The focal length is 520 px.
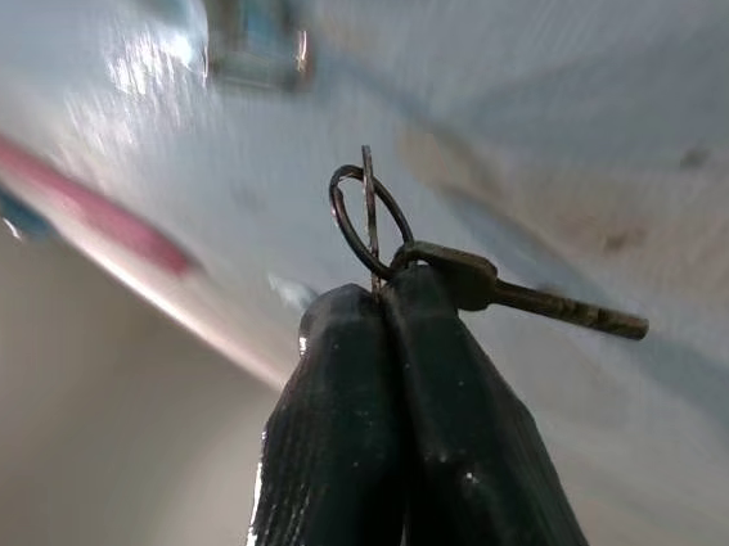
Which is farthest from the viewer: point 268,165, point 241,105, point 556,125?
point 268,165

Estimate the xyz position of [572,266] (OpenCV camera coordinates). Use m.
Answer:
(0.051, -0.002, 0.128)

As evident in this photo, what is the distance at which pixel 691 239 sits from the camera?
0.332 feet

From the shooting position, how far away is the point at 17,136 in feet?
1.459

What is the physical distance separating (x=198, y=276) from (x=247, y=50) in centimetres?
45.2

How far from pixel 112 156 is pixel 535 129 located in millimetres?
279

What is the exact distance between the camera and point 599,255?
0.393 ft

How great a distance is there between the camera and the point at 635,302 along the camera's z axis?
12.8 cm

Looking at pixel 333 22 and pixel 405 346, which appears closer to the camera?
pixel 405 346

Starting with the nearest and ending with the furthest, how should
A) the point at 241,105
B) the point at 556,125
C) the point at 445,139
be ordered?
the point at 556,125
the point at 445,139
the point at 241,105

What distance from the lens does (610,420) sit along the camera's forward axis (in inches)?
7.89

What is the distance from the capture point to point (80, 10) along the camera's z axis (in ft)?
0.529

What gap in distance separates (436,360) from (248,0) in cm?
8.3

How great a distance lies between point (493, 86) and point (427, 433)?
0.065 meters

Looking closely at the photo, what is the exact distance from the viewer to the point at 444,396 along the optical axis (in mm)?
63

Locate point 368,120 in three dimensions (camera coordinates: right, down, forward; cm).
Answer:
(0.1, -3.7, 12.4)

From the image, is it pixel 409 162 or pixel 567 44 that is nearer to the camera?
pixel 567 44

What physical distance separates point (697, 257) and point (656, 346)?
0.043 meters

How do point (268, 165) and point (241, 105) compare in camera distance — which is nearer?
point (241, 105)

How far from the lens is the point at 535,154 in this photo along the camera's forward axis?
0.104 m

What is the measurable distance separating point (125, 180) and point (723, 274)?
339 millimetres

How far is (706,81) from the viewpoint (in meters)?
0.072

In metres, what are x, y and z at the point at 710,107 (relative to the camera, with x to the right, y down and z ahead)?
(0.050, -0.024, 0.075)
